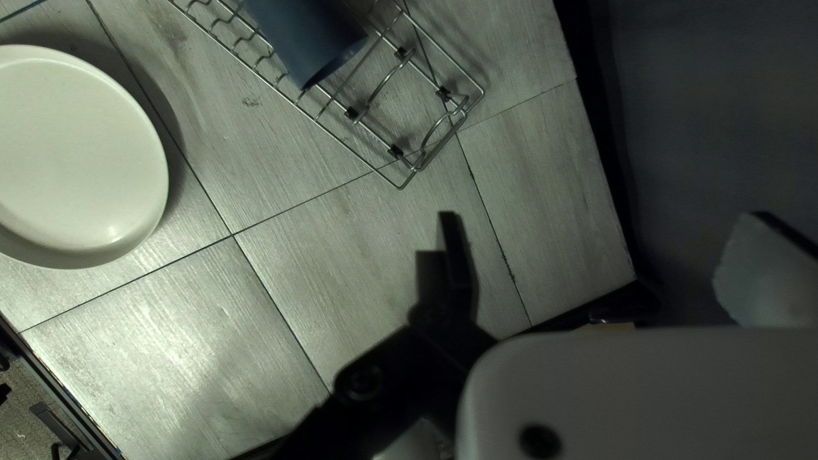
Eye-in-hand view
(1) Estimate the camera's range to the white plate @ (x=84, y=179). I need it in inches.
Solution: 21.2
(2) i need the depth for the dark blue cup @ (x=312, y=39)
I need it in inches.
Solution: 16.6
